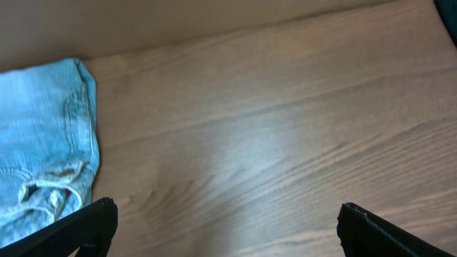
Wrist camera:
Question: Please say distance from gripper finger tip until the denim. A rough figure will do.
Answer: 359 mm.

